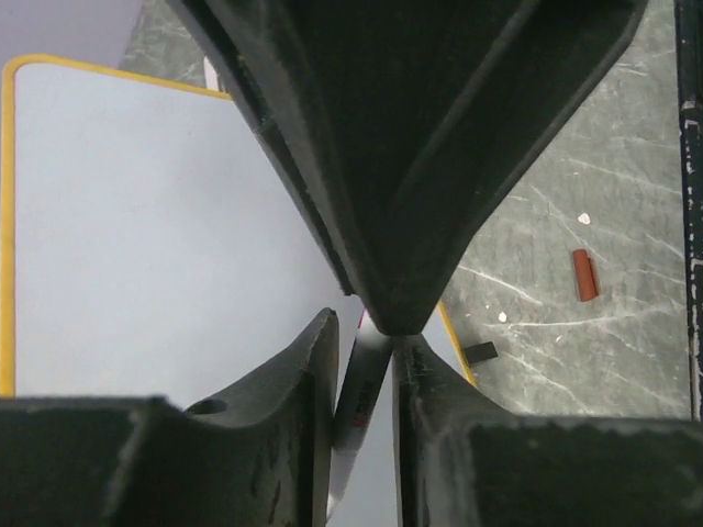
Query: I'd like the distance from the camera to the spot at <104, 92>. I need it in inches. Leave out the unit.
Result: 13.1
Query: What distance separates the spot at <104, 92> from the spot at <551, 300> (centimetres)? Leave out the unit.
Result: 36.2
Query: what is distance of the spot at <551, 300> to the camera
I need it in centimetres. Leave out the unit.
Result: 37.1
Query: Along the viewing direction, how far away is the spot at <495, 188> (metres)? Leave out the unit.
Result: 0.092
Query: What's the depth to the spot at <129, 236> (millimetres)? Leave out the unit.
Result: 287
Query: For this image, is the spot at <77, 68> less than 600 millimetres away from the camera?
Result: Yes.
